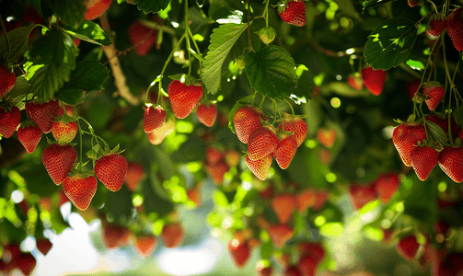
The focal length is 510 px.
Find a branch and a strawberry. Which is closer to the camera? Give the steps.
Branch: at (116, 65), depth ≈ 63.3 cm
Strawberry: at (407, 139), depth ≈ 48.6 cm
Depths: 48.6 < 63.3
Closer to the camera: strawberry
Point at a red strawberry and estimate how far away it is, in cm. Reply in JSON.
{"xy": [59, 161], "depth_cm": 46.9}
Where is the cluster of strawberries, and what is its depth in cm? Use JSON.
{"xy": [268, 139], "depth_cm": 45.5}
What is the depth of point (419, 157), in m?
0.468
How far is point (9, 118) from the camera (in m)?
0.447
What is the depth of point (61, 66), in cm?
41.3
